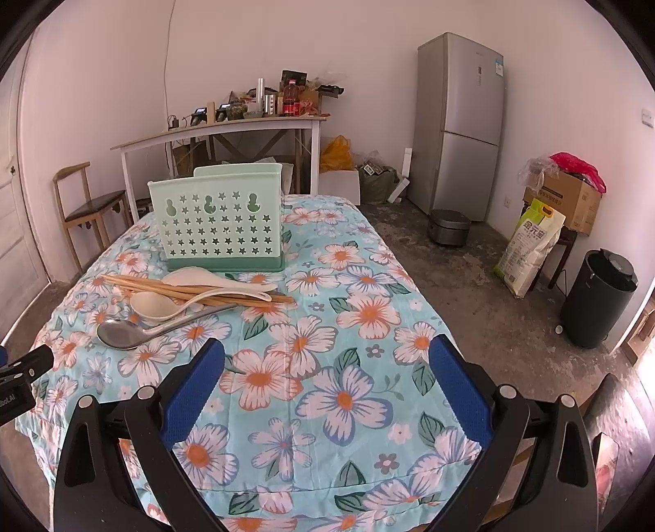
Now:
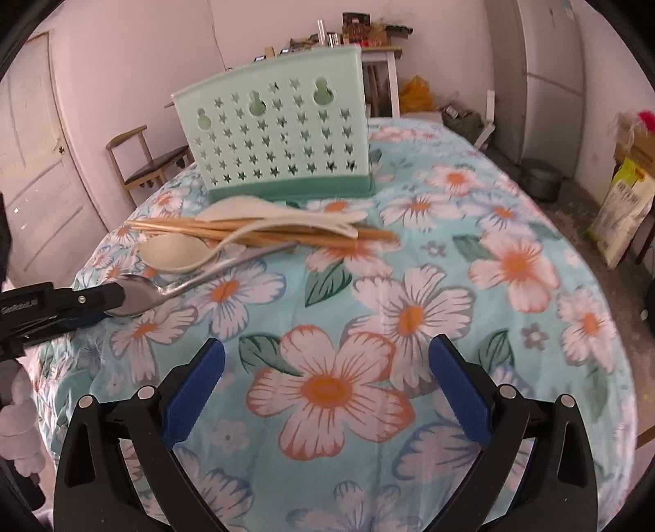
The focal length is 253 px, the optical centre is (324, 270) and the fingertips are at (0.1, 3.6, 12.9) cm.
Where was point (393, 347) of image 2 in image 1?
[291, 357]
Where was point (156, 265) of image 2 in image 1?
[143, 314]
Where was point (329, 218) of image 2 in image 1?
[254, 289]
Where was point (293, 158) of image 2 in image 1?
[230, 244]
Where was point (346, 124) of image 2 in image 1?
[267, 224]
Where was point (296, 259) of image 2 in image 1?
[236, 314]
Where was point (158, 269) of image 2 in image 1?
[144, 317]
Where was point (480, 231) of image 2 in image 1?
[348, 294]
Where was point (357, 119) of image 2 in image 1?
[274, 221]
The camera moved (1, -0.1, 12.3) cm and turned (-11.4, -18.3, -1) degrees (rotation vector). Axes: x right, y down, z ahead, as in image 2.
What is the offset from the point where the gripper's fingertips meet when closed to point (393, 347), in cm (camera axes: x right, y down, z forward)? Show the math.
In image 1: (291, 357)
Lens distortion: small
Corrected for the turn = (291, 357) rotated by (11.4, 18.3, 1) degrees = (371, 304)
Parallax in y = 304 - 347 = -43 px
Pixels from centre = 304 - 270 = 34 px
Depth = (focal length * move down - pixels from centre * move ahead) / parallax = (253 * (-0.1) - 34 * 12.3) / (-43) = (-25.3 - 418.2) / (-43) = -443.5 / (-43) = 10.3 cm
Right of the camera ~ 3.0 cm
Down from the camera ~ 3.3 cm
Offset = (right, down, depth) - fingertips = (3.0, 3.3, 10.3) - (0.1, 3.6, 12.9) = (2.9, -0.3, -2.6) cm
Between the fingers? maybe
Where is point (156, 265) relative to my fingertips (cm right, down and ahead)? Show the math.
In image 1: (143, 314)
Lens distortion: too large to triangulate
Estimated depth ~ 16.8 cm
Right of the camera ~ -13.3 cm
Down from the camera ~ -0.4 cm
Offset = (right, down, depth) - fingertips = (-13.3, -0.4, 16.8) - (0.1, 3.6, 12.9) = (-13.4, -4.0, 3.9) cm
Between the fingers? no
